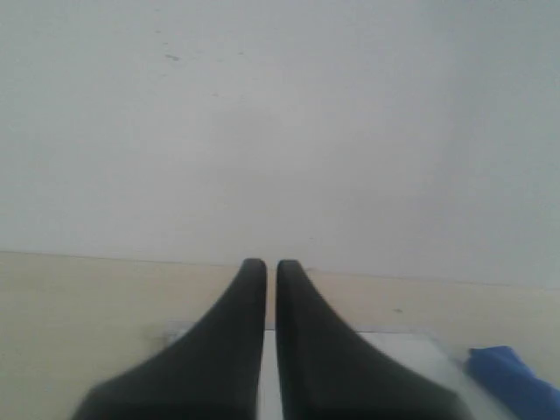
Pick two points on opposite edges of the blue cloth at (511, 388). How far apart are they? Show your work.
Actual size ≈ 5.5 cm
Edges: (500, 401), (529, 368)
Size in the image = √((529 − 500)² + (401 − 368)²) = 44 px
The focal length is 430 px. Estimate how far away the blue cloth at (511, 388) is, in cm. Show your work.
Depth = focal length × actual size / size in the image = 430 × 5.5 / 44 = 53.8 cm
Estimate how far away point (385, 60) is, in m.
0.67
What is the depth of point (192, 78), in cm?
60.9
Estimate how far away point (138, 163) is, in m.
0.63
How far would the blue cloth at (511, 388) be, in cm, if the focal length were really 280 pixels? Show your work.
Depth = focal length × actual size / size in the image = 280 × 5.5 / 44 = 35.0 cm
